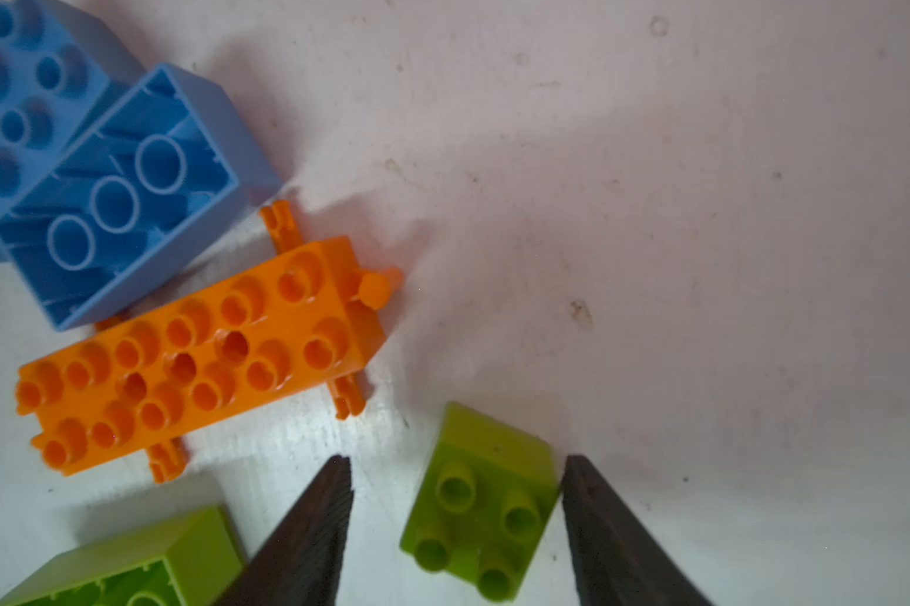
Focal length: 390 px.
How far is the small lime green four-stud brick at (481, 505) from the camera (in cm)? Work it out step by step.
Actual size ≈ 2.9 cm
Opposite edges: (422, 480), (544, 532)
Size in pixels = √((544 - 422)² + (532 - 480)²) = 133 px
Distance = focal length · actual size / size in pixels = 390 · 2.9 / 133 = 8.5 cm
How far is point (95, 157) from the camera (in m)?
0.10
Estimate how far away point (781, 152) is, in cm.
10.1
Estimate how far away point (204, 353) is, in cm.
10.3
